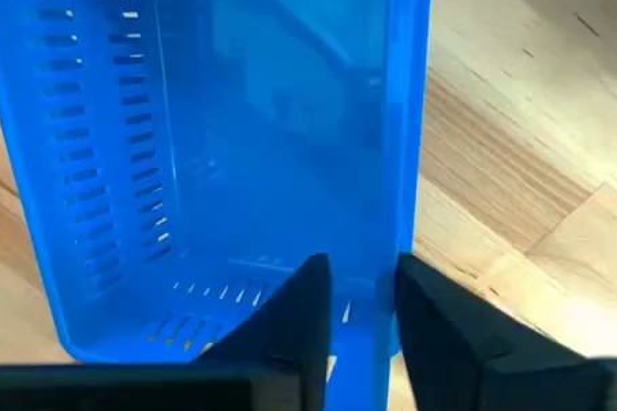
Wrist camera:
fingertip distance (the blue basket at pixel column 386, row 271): 0.007 meters
